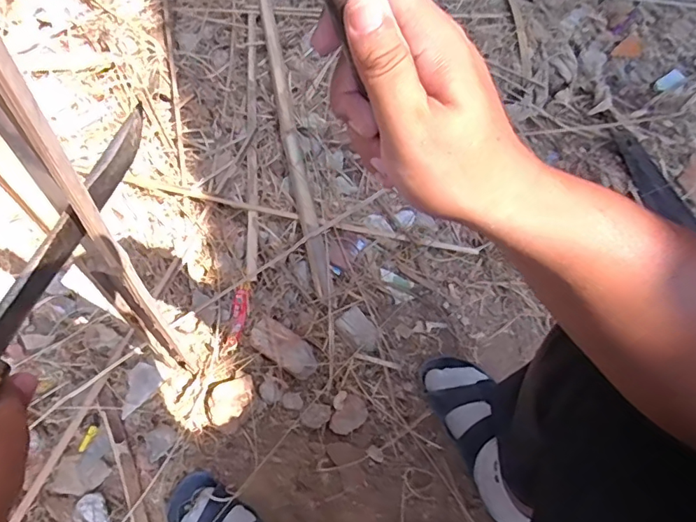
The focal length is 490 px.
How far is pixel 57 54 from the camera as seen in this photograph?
0.99 metres

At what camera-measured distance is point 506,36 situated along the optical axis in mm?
1141

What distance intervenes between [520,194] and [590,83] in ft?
3.62

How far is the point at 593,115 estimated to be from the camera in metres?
1.13

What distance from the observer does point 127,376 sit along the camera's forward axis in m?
0.73

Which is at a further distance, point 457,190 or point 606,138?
point 606,138

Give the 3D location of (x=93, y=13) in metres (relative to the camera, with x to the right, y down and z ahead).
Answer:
(-0.579, -0.562, 1.064)

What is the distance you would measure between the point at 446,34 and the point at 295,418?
637 millimetres

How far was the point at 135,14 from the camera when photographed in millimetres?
1049

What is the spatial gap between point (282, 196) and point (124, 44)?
509mm

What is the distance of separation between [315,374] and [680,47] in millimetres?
1233

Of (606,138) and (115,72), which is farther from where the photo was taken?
(606,138)

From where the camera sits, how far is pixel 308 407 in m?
0.75

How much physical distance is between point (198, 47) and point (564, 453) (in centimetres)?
100.7

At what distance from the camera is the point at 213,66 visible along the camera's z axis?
100.8 cm

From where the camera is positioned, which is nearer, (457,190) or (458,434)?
(457,190)

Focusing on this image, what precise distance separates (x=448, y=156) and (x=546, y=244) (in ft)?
0.23

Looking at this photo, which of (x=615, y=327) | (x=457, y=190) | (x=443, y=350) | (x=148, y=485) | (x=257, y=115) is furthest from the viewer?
(x=257, y=115)

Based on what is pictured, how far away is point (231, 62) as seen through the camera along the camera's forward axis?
1.01 m

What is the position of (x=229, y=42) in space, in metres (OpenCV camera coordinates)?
(-0.260, -0.476, 1.044)

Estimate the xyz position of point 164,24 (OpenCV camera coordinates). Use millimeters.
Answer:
(-396, -507, 1017)

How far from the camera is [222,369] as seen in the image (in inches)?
29.96

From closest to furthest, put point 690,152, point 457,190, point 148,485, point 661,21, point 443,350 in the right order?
1. point 457,190
2. point 148,485
3. point 443,350
4. point 690,152
5. point 661,21
